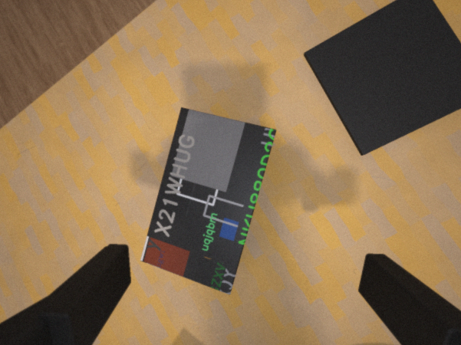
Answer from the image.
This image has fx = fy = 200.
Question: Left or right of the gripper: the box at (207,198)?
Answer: left

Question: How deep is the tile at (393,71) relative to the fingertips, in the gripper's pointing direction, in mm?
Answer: 81 millimeters

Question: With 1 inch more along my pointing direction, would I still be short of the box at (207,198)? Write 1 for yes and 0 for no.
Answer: 1

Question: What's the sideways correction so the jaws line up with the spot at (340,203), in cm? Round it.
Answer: right 8 centimeters

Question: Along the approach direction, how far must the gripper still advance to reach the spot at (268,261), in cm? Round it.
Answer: 6 centimeters

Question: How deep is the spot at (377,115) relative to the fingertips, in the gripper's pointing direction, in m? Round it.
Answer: 0.07 meters

